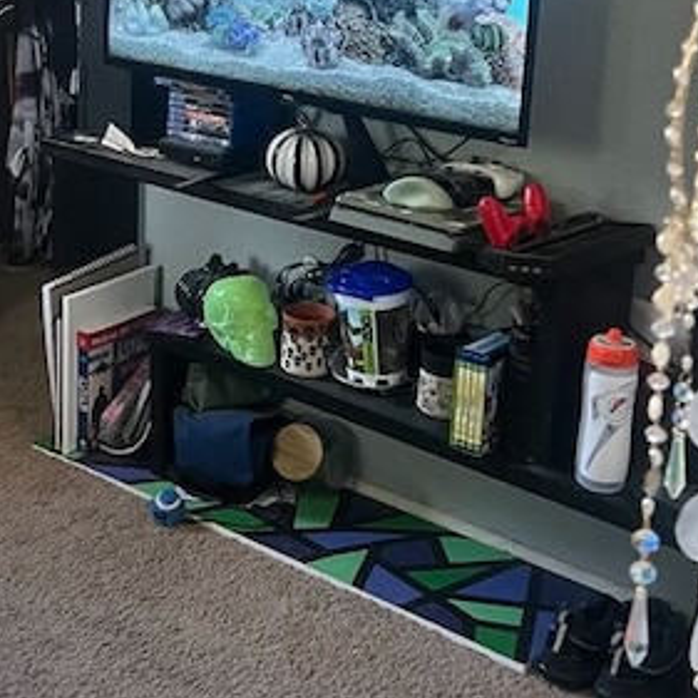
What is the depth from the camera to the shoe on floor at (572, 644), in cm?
251.4
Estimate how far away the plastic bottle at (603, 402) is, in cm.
244.3
